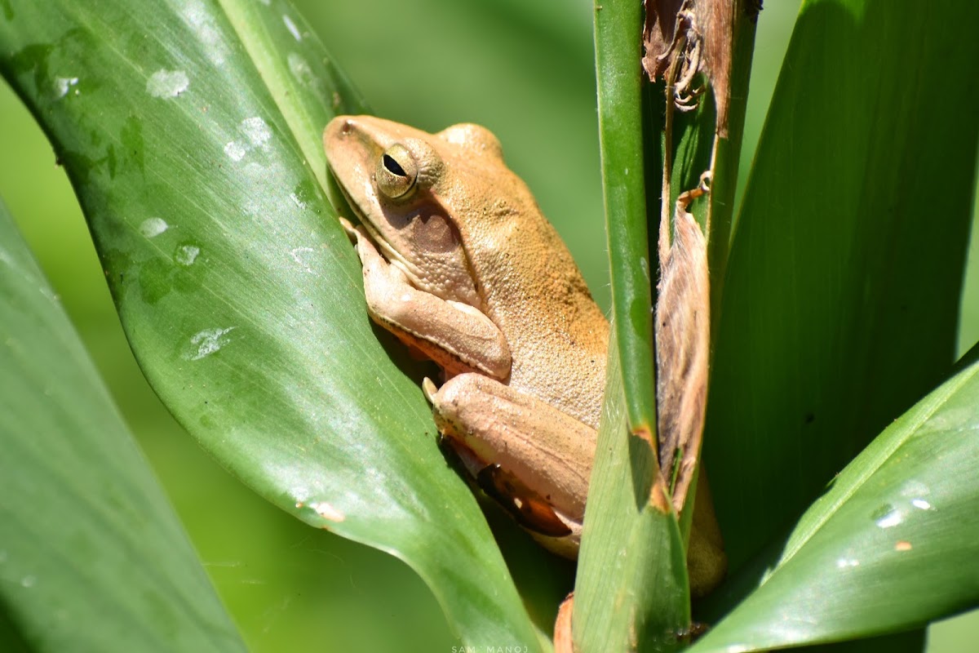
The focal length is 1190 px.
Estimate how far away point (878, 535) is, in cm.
9.0
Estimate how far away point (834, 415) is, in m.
0.109
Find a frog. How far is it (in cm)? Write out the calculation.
Pixel: (488, 319)
Endpoints: (370, 116), (699, 585)
Span in pixels = √((699 - 370)² + (585 - 116)²) = 573 px
True span ≈ 6.3 cm
Depth = focal length · true span / span in pixels = 1190 · 6.3 / 573 = 13.1 cm
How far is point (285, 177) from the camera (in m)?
0.111
